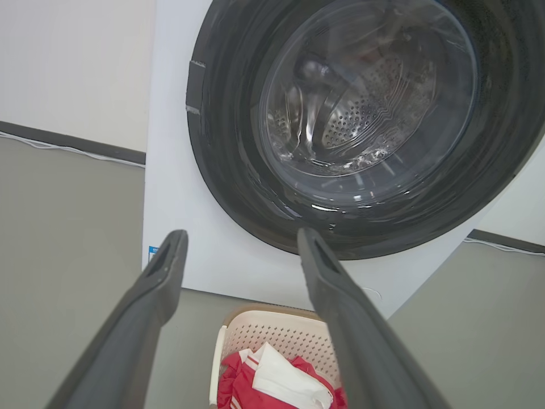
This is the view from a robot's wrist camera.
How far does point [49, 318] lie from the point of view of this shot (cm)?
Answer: 48.2
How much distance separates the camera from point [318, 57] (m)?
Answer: 0.368
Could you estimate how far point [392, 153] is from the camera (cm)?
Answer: 46.1
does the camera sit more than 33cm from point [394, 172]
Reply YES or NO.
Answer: YES
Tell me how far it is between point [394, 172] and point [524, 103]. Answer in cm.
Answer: 17.7
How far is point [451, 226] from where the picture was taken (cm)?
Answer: 47.1
